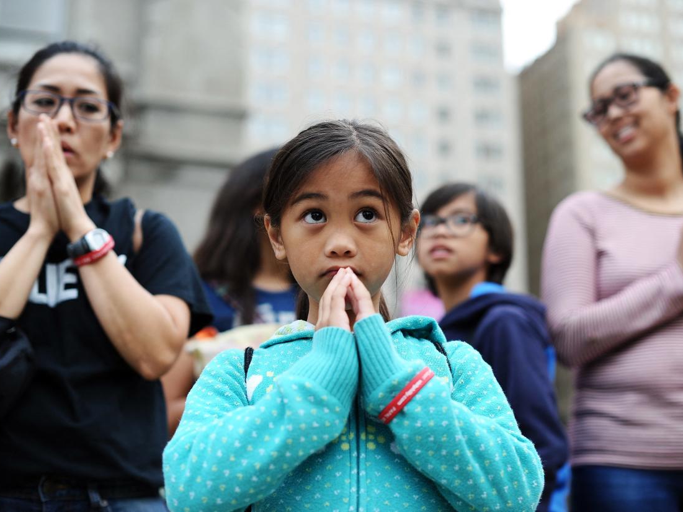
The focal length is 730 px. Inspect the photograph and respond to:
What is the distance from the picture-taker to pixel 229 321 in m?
3.28

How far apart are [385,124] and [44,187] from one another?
1.10m

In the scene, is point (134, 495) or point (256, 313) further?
point (256, 313)

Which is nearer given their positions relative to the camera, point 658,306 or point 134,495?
point 134,495

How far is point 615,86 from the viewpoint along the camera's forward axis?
10.8ft

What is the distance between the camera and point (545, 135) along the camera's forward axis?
216ft

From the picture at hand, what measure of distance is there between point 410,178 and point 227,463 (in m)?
0.81

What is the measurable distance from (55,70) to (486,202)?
204cm

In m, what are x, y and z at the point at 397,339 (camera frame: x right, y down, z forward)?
(0.13, 0.20, 1.72)

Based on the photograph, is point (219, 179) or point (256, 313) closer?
point (256, 313)

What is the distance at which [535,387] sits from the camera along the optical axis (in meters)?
2.90

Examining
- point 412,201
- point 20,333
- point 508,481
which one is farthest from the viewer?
point 20,333

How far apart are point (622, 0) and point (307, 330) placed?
6751 centimetres

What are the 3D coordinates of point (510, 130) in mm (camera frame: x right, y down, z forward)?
(12889, -9597, 55757)

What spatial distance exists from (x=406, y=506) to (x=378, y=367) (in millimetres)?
300

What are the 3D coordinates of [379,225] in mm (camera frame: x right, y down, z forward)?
(87, -71, 1677)

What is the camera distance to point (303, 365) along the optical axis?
150cm

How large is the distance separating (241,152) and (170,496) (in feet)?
19.3

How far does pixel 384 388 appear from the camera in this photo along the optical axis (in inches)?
57.9

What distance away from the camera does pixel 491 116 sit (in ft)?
184

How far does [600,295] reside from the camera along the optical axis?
3063mm

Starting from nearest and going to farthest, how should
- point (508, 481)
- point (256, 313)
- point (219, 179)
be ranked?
point (508, 481)
point (256, 313)
point (219, 179)

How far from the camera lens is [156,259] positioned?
8.22ft
